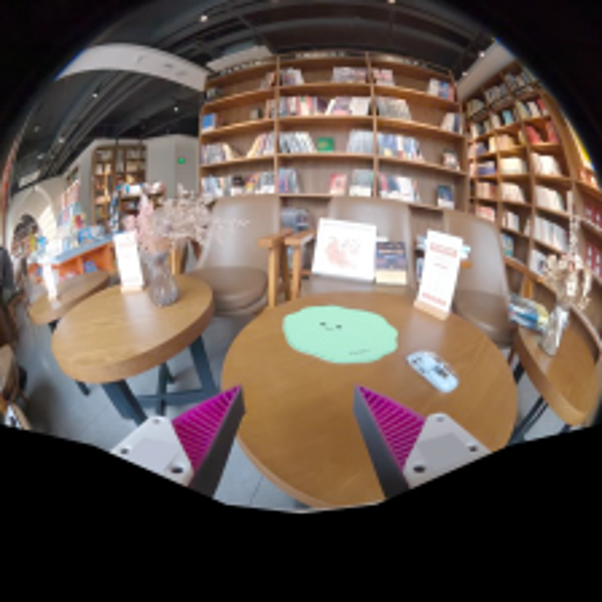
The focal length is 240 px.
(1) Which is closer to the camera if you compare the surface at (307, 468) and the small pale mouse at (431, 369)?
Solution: The surface at (307, 468) sits closer.
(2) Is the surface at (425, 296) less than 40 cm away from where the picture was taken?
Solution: No
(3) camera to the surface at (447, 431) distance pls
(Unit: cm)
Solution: That's 7.9 cm.
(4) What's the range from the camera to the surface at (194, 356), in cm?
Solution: It's 73.3 cm away.
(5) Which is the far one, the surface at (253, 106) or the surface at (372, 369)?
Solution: That's the surface at (253, 106).
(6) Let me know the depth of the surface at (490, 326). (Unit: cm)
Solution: I'd estimate 68.3 cm.
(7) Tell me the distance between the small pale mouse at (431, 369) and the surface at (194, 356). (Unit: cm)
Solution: Looks like 70.6 cm.
